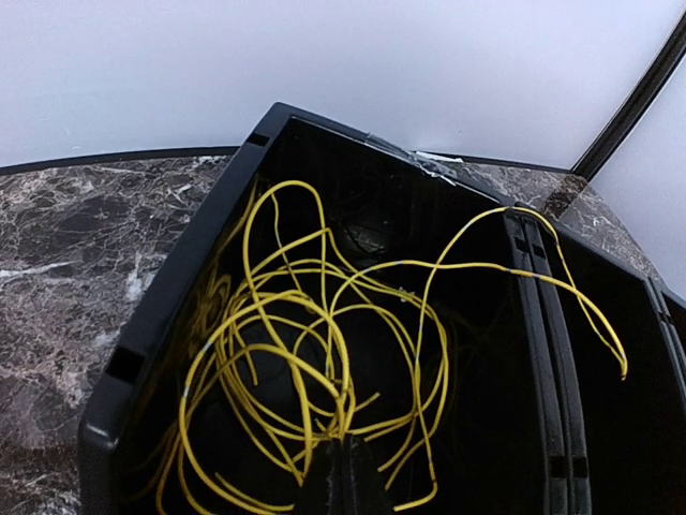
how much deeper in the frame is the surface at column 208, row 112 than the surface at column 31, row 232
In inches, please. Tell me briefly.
3.6 inches more distance.
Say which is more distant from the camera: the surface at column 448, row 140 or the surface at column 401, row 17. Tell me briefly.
The surface at column 448, row 140 is the more distant one.
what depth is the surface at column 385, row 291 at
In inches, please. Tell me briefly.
The camera is 7.6 inches from the surface at column 385, row 291.
